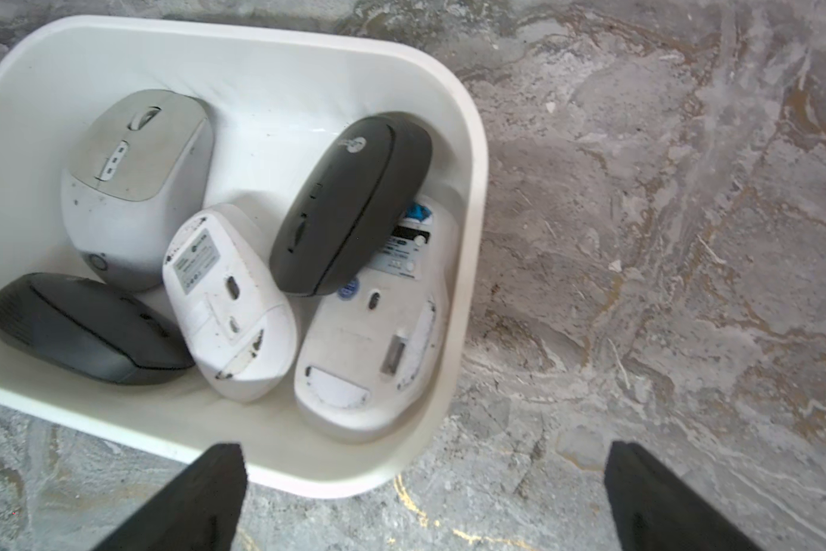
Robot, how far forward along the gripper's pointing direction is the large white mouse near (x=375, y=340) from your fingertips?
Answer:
74 millimetres
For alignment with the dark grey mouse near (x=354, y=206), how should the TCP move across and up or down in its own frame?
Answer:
Left 33 millimetres and up 21 millimetres
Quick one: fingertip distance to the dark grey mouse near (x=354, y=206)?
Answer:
105 millimetres
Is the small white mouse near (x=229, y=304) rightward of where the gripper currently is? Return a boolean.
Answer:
False
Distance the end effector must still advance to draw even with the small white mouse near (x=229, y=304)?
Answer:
94 millimetres
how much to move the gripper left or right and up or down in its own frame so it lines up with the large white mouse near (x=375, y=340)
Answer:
Left 25 millimetres and down 28 millimetres
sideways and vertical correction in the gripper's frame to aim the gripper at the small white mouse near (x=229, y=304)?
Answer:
Left 97 millimetres and down 25 millimetres
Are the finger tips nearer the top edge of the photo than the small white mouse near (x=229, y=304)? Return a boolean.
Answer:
False
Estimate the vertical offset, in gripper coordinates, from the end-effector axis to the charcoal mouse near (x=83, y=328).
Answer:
Down 25 millimetres
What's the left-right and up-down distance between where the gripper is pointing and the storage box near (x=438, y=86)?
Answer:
Right 2 millimetres and up 65 millimetres
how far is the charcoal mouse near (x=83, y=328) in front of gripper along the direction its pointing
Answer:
76 millimetres
